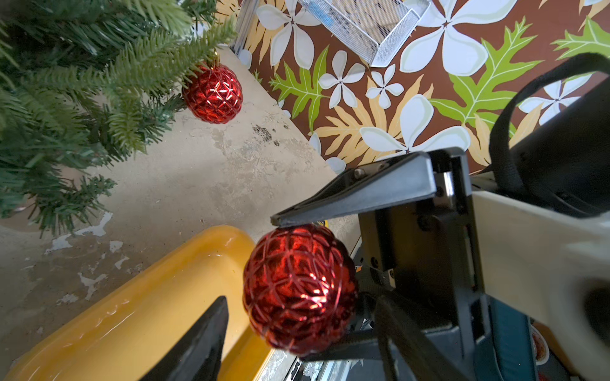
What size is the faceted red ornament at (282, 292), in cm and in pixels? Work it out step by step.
Physical size: about 5.6 cm
Edge pixels: (242, 298), (356, 282)
Size in pixels = sqrt((356 - 242)^2 + (298 - 282)^2) = 115 px
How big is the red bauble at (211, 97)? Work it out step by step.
Physical size: about 5.3 cm
Edge pixels: (194, 114), (235, 75)
Size in pixels = sqrt((235 - 194)^2 + (114 - 75)^2) = 57 px
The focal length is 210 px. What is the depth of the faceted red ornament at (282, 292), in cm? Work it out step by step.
Depth = focal length * physical size / size in pixels = 210 * 5.6 / 115 = 10.2 cm
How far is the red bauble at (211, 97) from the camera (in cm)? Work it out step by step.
Depth = focal length * physical size / size in pixels = 210 * 5.3 / 57 = 19.5 cm
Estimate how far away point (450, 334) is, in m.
0.10
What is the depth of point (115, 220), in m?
0.29
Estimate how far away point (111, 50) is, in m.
0.16
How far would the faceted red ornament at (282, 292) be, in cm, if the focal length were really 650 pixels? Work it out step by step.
Depth = focal length * physical size / size in pixels = 650 * 5.6 / 115 = 31.7 cm
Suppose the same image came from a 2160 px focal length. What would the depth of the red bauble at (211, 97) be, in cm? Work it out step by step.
Depth = focal length * physical size / size in pixels = 2160 * 5.3 / 57 = 200.8 cm
